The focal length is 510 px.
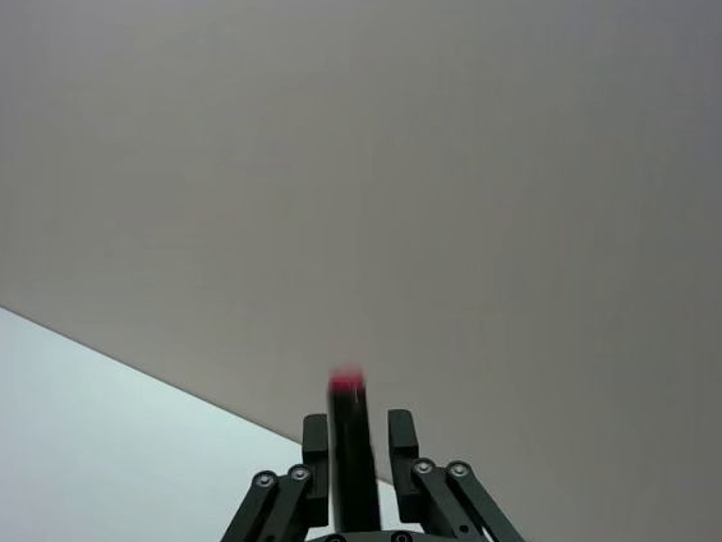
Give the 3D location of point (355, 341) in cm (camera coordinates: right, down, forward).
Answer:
(-0.5, 6.1, 43.0)

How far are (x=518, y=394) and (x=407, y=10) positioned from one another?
0.925 ft

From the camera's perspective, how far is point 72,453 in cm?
43.3

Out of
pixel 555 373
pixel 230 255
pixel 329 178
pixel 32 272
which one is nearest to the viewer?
pixel 555 373

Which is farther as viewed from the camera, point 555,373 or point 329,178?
point 329,178

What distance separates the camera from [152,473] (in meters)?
0.42

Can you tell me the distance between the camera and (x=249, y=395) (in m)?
0.51

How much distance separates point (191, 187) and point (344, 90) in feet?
0.62

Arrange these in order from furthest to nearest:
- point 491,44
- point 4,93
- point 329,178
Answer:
point 4,93
point 329,178
point 491,44

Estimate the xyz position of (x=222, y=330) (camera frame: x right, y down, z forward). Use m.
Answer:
(-0.140, 0.061, 0.507)

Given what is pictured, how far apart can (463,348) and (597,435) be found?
107 millimetres

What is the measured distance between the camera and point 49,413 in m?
0.48

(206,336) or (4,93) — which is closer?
(206,336)

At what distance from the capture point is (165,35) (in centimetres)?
45.1

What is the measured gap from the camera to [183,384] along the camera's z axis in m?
0.55

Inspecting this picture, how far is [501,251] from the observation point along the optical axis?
0.35 meters

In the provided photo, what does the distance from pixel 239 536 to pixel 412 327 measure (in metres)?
0.29

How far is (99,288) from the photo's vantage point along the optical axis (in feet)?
1.93

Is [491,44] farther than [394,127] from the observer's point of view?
No

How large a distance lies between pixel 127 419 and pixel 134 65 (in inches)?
13.57

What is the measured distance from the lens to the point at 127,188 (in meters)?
0.52

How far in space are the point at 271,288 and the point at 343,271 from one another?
0.08m

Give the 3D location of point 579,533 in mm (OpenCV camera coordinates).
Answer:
(160, 192, 366)
